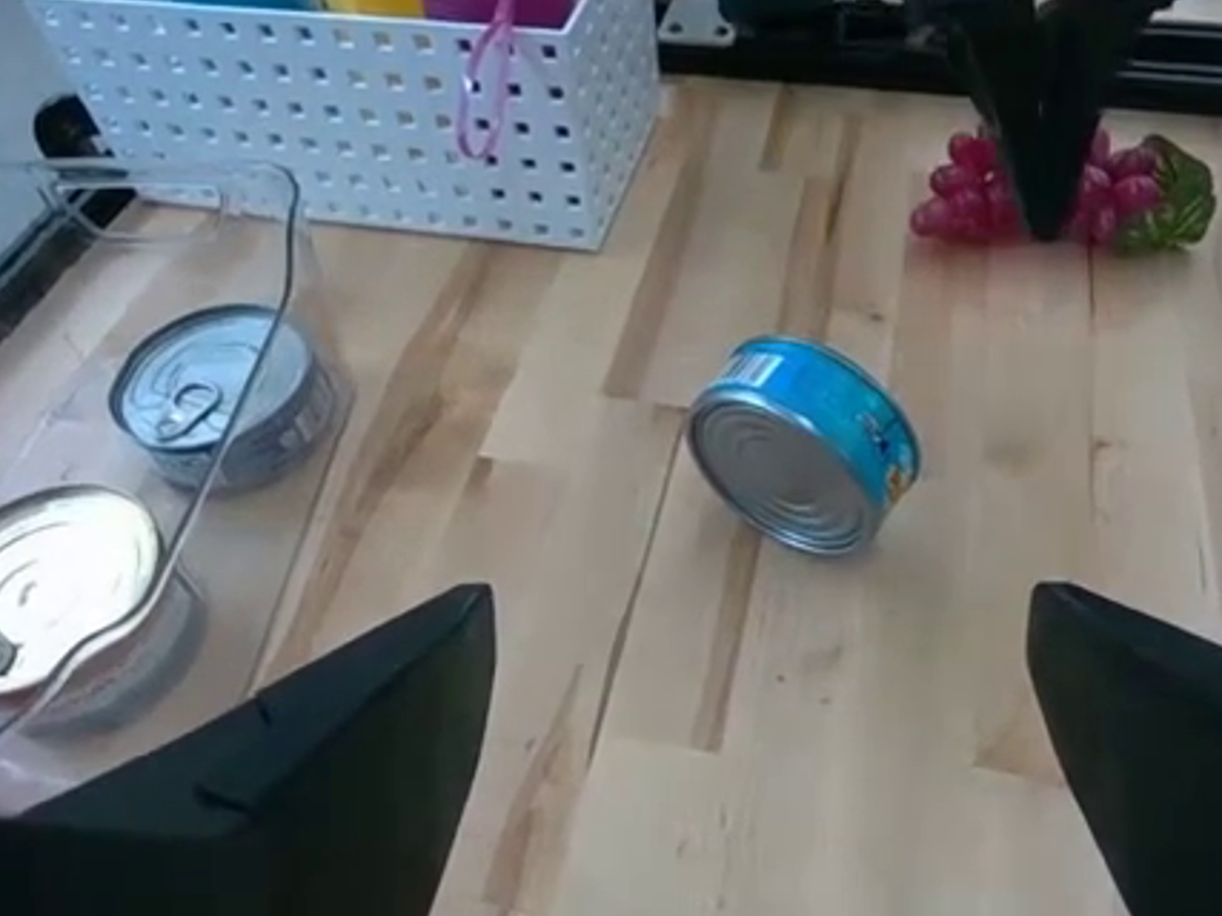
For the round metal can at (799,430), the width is 0.076 meters.
